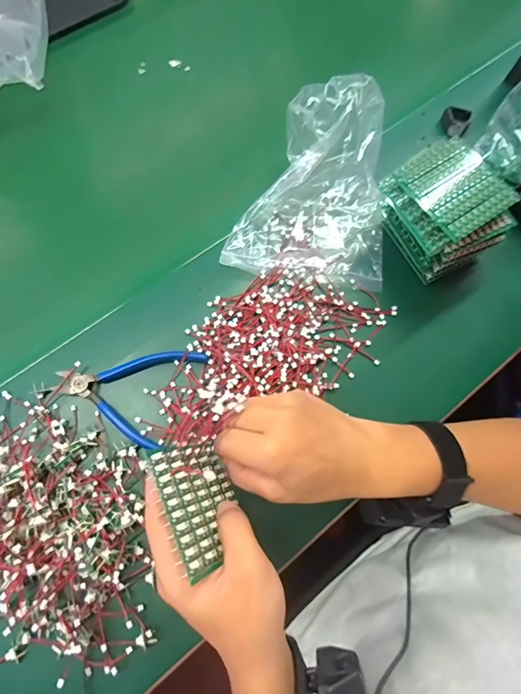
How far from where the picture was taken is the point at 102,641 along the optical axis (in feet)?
1.076

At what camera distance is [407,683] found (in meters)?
0.311

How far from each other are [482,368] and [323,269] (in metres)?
0.222

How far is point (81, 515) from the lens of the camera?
13.77 inches

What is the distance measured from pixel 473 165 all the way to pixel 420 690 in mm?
444

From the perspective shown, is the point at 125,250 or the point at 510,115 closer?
the point at 510,115

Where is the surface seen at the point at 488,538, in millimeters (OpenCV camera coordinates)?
(204, 172, 360)

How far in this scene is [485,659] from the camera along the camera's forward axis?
0.273m

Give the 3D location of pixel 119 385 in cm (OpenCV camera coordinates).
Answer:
(-14.0, 3.8, 39.6)

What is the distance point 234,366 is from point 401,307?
192mm

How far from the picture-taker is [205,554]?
0.250 m

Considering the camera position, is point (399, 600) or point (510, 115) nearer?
point (399, 600)

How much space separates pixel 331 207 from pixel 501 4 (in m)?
0.866

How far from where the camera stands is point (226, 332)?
1.346ft

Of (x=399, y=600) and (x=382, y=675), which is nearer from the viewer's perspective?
(x=382, y=675)

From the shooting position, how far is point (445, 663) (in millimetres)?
297

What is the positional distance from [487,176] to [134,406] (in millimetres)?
398

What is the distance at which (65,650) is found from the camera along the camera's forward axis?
1.061 ft

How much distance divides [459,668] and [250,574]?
0.578 ft

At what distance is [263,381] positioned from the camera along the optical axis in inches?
15.48

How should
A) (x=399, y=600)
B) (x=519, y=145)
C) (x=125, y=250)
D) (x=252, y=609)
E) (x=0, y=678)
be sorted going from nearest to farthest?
(x=252, y=609), (x=0, y=678), (x=399, y=600), (x=519, y=145), (x=125, y=250)

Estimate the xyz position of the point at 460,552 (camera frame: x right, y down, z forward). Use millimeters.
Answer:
(189, 194, 378)

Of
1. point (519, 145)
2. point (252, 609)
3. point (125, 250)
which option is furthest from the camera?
point (125, 250)
